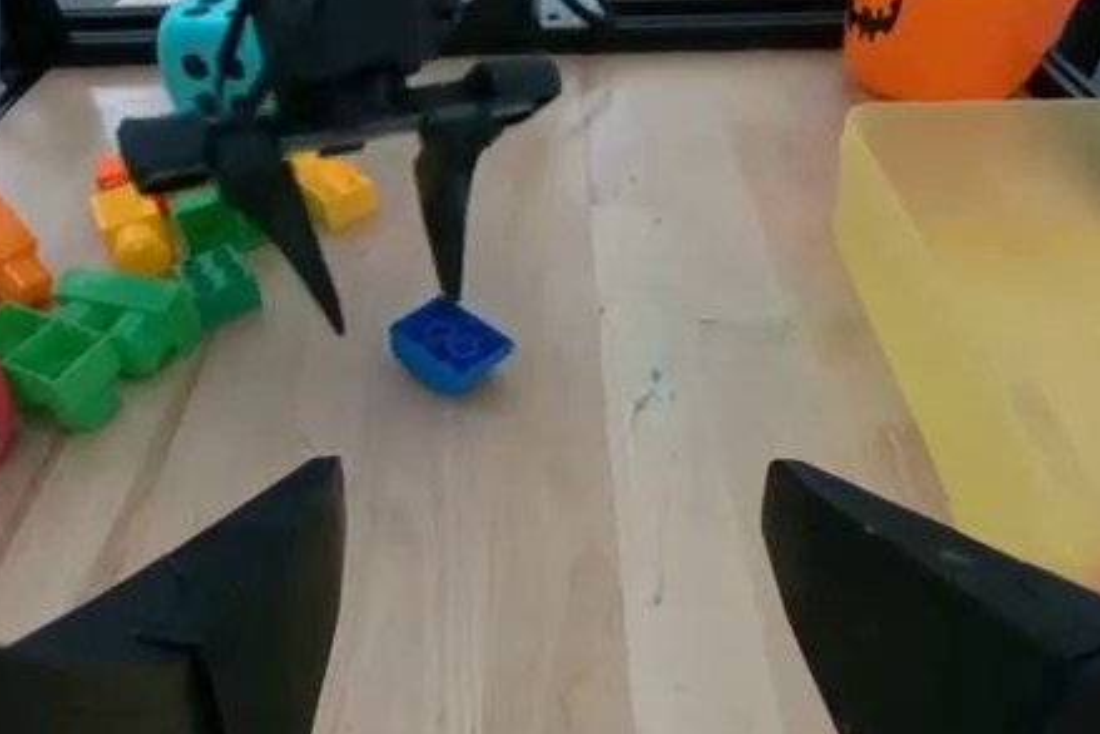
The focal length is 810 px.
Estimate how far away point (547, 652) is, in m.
0.270
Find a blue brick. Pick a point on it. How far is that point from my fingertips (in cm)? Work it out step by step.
Where the fingertips would meet: pixel (564, 492), depth ~ 10.9 cm
Blue brick: pixel (449, 349), depth ~ 34.7 cm
Ahead = object depth - fingertip depth = 34.7 - 10.9 = 23.8 cm
Right of the fingertips ~ -2.6 cm
Down from the fingertips ~ -2.1 cm
Total distance = sqrt(ahead**2 + right**2 + down**2) = sqrt(23.8**2 + (-2.6)**2 + (-2.1)**2) = 24.0 cm
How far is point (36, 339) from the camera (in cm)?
33.4
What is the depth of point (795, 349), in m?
0.366
